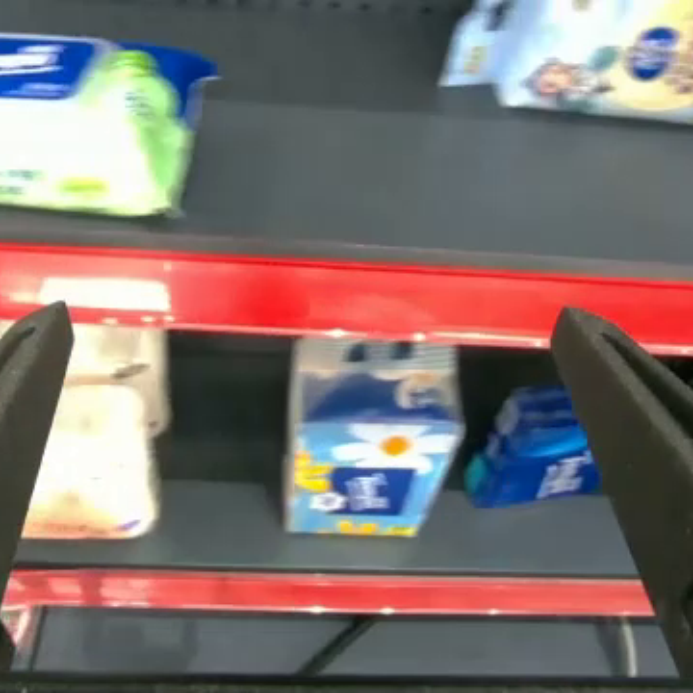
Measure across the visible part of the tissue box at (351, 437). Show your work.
Actual size ≈ 14.0 cm
Opposite edges: (289, 435), (457, 441)
Size in the image = √((457 - 289)² + (441 - 435)²) = 168 px
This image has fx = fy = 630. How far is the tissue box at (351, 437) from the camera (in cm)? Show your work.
Depth = focal length × actual size / size in the image = 630 × 14.0 / 168 = 52.5 cm
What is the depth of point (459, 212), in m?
0.339
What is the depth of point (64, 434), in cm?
54.6
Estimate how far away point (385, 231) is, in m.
0.326
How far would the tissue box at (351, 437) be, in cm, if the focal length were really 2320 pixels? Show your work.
Depth = focal length × actual size / size in the image = 2320 × 14.0 / 168 = 193.3 cm
